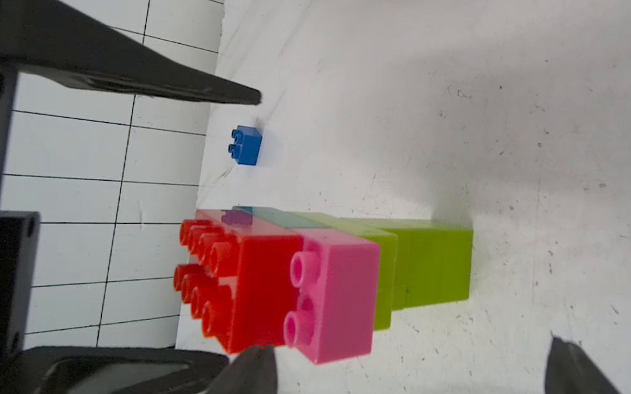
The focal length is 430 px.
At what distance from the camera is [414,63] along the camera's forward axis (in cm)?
24.7

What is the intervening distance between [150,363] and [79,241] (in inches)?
23.86

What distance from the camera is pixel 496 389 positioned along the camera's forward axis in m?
0.186

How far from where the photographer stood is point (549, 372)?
101 millimetres

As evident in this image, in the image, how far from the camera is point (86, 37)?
5.93 inches

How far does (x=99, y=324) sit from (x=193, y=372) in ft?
2.110

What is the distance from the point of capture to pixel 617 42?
0.135 m

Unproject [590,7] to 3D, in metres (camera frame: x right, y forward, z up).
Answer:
(0.110, 0.145, 0.070)

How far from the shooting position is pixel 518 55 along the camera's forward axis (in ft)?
0.580

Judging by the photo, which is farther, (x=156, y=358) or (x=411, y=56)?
(x=411, y=56)

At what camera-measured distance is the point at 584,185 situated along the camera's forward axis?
0.487 ft

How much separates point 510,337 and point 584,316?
37 mm

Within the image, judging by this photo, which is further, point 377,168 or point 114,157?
point 114,157

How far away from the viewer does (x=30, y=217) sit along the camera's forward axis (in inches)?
7.52

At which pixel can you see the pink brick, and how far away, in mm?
(339, 304), 135 mm

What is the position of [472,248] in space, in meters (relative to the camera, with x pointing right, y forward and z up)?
(0.076, 0.201, -0.023)

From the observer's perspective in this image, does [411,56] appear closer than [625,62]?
No

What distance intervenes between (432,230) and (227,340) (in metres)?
0.093

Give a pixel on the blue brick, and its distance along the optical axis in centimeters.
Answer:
(246, 145), 47.3 centimeters

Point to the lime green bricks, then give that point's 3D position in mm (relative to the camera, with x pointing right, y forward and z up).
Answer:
[434, 272], at (54, 191, -31)
